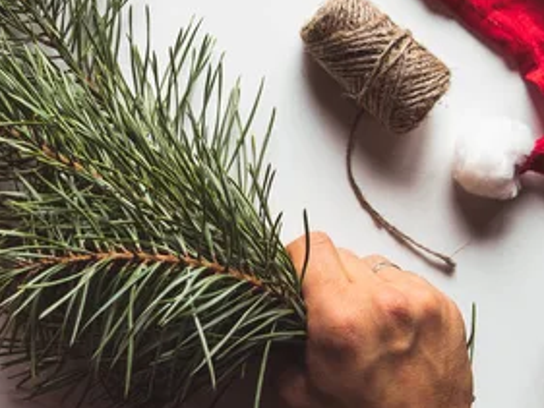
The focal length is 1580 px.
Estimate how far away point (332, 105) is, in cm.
79.8
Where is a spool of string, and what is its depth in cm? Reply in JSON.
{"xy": [376, 80], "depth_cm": 76.3}
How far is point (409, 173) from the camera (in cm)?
80.0
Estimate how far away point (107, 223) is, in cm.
67.8
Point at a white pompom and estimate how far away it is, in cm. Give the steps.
Pixel: (492, 157)
Endpoints: (471, 194), (515, 120)
Apparent span = √((515 - 471)² + (194 - 120)²) = 86 px
True span ≈ 4.2 cm
Distance from the camera = focal length × true span / apparent span = 1580 × 4.2 / 86 = 77.2 cm
